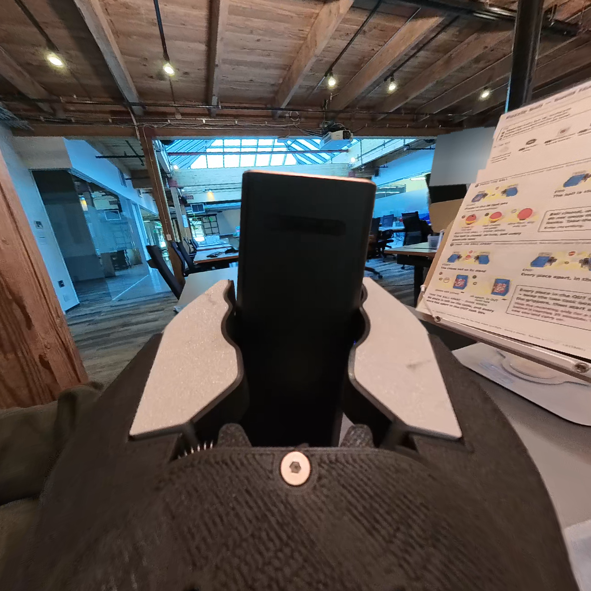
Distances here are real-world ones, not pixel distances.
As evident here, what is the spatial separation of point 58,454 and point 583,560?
582 mm

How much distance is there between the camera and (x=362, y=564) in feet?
0.13

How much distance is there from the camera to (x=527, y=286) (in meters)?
0.37

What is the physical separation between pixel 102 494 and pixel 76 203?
20.585ft

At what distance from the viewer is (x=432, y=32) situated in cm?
351.3

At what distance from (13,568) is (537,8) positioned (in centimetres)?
131.0

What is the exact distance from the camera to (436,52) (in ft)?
13.09

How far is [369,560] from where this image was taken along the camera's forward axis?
0.129 ft

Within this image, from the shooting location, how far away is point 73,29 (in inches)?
112.09

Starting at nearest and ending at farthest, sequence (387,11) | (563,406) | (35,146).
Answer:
1. (563,406)
2. (387,11)
3. (35,146)

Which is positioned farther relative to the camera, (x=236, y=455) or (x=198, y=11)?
(x=198, y=11)

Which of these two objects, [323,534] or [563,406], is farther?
[563,406]

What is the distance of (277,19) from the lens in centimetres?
303.3

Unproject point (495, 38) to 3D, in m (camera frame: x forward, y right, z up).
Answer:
(3.451, 2.782, 3.583)

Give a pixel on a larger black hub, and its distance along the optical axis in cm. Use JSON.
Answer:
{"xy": [305, 255], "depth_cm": 9.4}

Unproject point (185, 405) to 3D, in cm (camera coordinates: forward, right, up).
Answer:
(6.5, -2.9, -2.9)

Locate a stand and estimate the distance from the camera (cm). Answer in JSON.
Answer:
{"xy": [527, 255], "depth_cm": 37.9}

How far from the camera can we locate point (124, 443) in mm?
58

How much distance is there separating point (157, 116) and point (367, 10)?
11.916 feet
